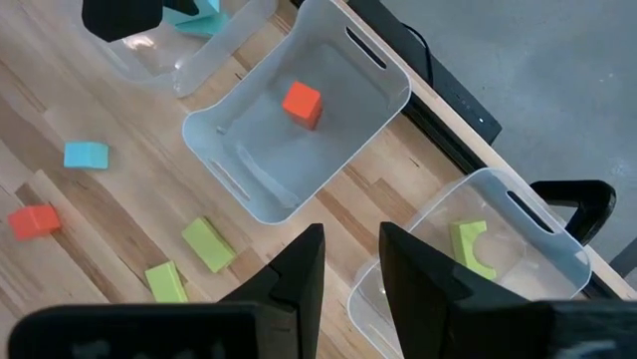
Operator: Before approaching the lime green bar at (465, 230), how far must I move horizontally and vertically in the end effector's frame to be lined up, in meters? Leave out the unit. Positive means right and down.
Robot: [0.137, 0.114]
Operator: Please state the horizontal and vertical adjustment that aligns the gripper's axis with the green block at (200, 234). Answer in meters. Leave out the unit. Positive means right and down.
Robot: [-0.157, 0.137]
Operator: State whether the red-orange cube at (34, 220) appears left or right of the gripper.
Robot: left
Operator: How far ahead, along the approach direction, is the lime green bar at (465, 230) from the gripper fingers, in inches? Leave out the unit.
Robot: 8.1
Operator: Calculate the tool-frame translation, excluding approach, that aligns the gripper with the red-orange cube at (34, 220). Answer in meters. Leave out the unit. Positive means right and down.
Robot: [-0.345, 0.117]
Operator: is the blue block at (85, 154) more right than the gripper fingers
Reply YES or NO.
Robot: NO
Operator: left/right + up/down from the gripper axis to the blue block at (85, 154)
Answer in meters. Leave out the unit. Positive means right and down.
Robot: [-0.290, 0.047]
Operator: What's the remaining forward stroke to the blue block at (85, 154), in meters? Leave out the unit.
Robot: 0.262
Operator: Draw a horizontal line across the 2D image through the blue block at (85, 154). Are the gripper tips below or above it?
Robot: below
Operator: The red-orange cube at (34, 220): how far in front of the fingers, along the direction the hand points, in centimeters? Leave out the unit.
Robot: 23.0
